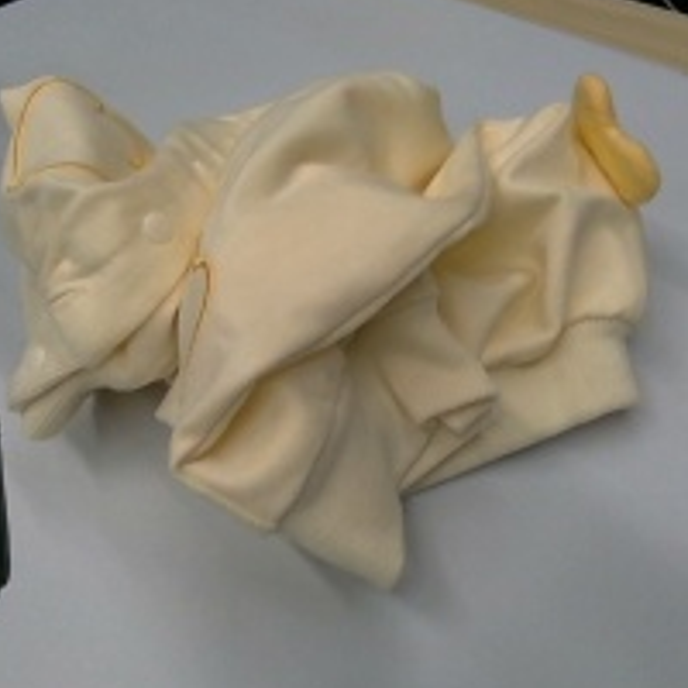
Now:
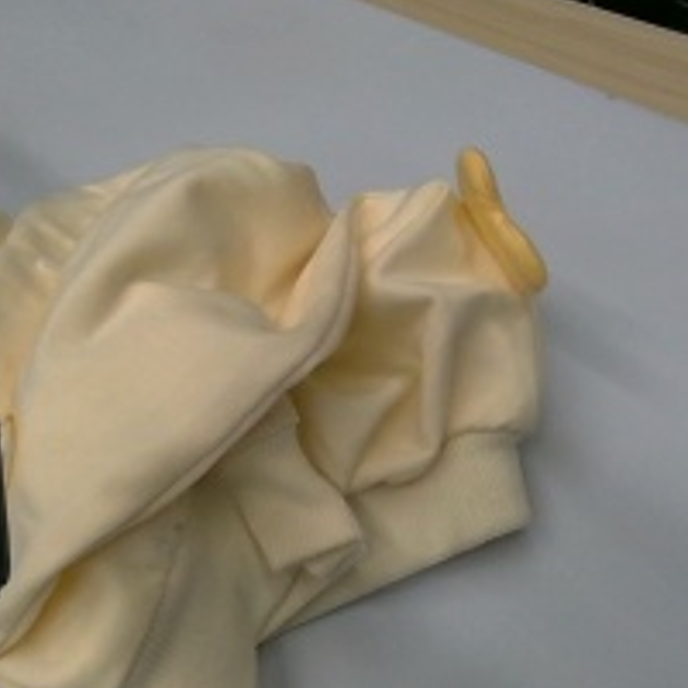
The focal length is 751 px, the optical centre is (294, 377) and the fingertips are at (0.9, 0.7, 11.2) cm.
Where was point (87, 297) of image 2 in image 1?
[267, 168]
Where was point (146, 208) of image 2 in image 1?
[307, 105]
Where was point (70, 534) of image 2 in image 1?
[264, 349]
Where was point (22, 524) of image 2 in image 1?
[217, 346]
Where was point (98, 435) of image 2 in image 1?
[285, 271]
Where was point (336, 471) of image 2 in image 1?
[469, 344]
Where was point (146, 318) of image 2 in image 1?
[319, 186]
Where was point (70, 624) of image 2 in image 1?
[257, 434]
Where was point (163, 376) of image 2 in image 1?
[340, 228]
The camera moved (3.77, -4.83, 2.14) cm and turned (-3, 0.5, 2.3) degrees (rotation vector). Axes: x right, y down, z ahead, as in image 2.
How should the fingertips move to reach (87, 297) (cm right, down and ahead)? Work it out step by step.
Match in image 1: (267, 168)
Lens distortion: small
With the camera's turn undone = (267, 168) rotated by (3, -0.5, -2.3) degrees = (251, 126)
Disparity in y = 126 - 297 = -171 px
Pixels from centre = 126 - 377 = -251 px
Depth = (focal length * move down - pixels from centre * move ahead) / disparity = (751 * (-4.83) - (-251) * 2.14) / (-171) = (-3627.33 - (-537.14)) / (-171) = -3090.19 / (-171) = 18.1 cm
Right of the camera = (x - centre x) * depth / focal length = (87 - 294) * 18.1 / 751 = -5.0 cm
Down from the camera = (y - centre y) * depth / focal length = (297 - 377) * 18.1 / 751 = -1.9 cm
Offset = (right, down, depth) - fingertips = (-5.0, -1.9, 18.1) - (0.9, 0.7, 11.2) = (-5.9, -2.6, 6.9) cm
Would closing now pinch that exact spot? no
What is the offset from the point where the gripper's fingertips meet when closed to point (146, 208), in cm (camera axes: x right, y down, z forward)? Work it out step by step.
Match in image 1: (307, 105)
Lens distortion: small
With the camera's turn undone = (307, 105) rotated by (3, -0.5, -2.3) degrees = (289, 59)
Disparity in y = 59 - 208 = -149 px
Pixels from centre = 59 - 377 = -318 px
Depth = (focal length * move down - pixels from centre * move ahead) / disparity = (751 * (-4.83) - (-318) * 2.14) / (-149) = (-3627.33 - (-680.52)) / (-149) = -2946.81 / (-149) = 19.8 cm
Right of the camera = (x - centre x) * depth / focal length = (146 - 294) * 19.8 / 751 = -3.9 cm
Down from the camera = (y - centre y) * depth / focal length = (208 - 377) * 19.8 / 751 = -4.5 cm
Offset = (right, down, depth) - fingertips = (-3.9, -4.5, 19.8) - (0.9, 0.7, 11.2) = (-4.8, -5.2, 8.6) cm
Would closing now pinch that exact spot? no
